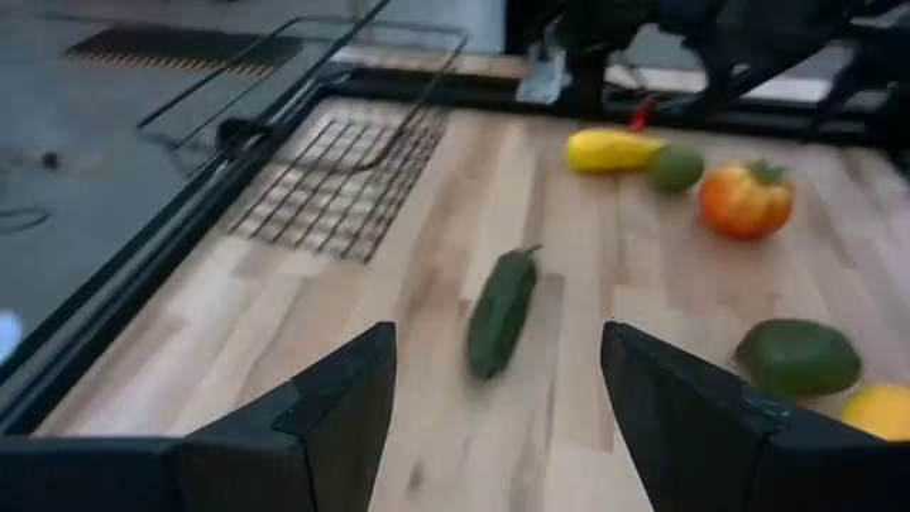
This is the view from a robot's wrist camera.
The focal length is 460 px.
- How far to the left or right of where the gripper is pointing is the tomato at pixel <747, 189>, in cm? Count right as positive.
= 25.2
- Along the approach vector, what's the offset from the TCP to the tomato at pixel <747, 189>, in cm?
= 31.9
